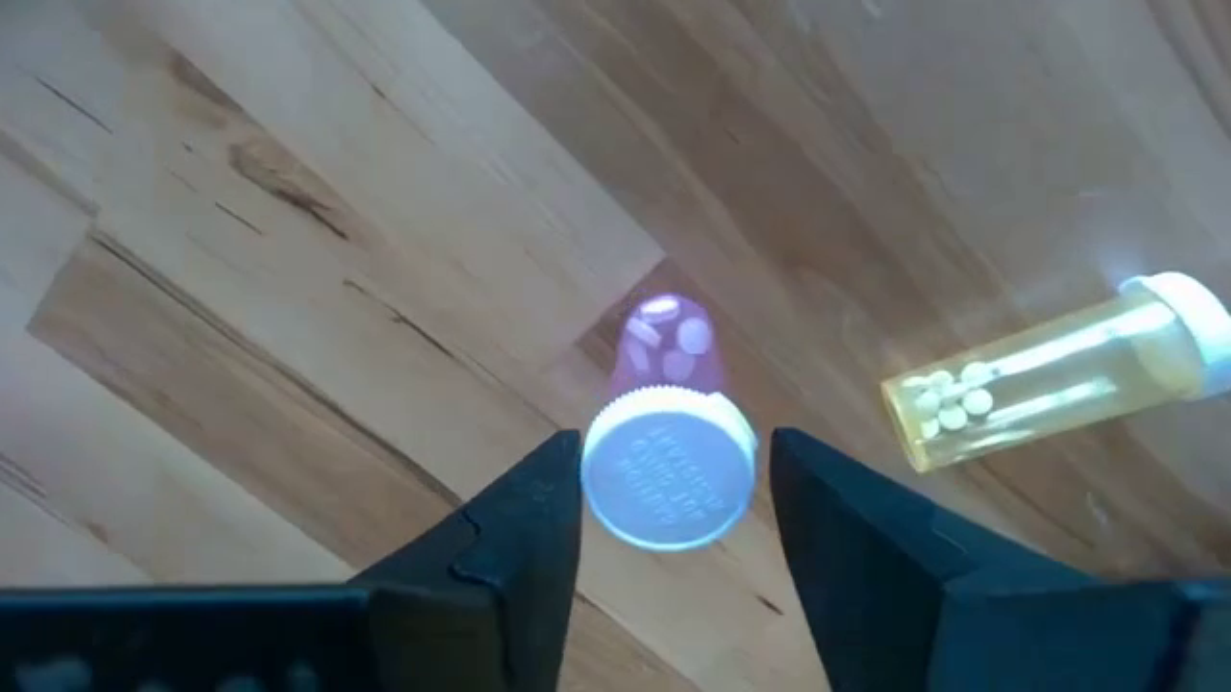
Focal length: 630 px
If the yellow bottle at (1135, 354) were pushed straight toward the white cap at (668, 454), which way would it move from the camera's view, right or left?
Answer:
left
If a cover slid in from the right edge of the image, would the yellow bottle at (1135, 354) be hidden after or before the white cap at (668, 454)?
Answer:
before
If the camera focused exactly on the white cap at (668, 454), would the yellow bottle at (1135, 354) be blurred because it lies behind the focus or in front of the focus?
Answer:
behind the focus
